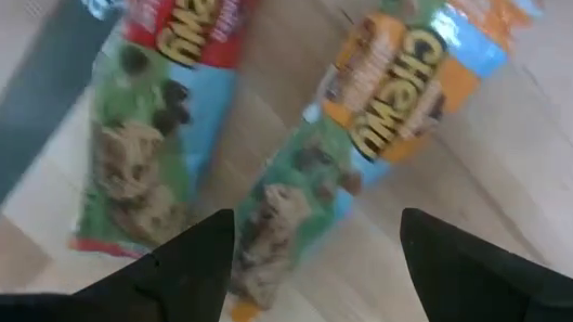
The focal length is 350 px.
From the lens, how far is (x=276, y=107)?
116mm

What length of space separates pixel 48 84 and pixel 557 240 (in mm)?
191

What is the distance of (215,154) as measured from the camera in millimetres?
127

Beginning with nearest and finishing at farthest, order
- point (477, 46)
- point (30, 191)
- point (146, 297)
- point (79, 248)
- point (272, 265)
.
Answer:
point (146, 297), point (477, 46), point (272, 265), point (79, 248), point (30, 191)

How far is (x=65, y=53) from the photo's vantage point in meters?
0.127

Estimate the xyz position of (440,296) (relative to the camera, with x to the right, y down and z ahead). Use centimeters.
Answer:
(3.7, 3.3, 8.4)

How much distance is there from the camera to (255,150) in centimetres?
12.3

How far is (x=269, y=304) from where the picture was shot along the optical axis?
121 millimetres

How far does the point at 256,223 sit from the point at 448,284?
0.055 m

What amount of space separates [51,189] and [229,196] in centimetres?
8.4

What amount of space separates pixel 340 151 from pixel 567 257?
0.296 ft

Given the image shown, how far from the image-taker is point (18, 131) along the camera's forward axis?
14.5cm

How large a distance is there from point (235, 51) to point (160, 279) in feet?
0.224

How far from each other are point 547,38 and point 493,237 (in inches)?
2.52

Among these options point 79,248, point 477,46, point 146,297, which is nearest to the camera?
point 146,297

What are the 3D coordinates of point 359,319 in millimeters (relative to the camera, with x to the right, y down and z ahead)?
(29, 63, 139)

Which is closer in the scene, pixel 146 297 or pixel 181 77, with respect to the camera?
pixel 146 297

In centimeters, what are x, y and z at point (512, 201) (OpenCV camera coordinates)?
(7.3, 1.3, 11.3)

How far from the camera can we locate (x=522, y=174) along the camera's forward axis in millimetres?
111

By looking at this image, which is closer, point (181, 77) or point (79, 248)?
point (181, 77)

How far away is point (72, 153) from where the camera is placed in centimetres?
14.3

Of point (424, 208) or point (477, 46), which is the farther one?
point (424, 208)

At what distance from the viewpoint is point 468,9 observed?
0.267 ft
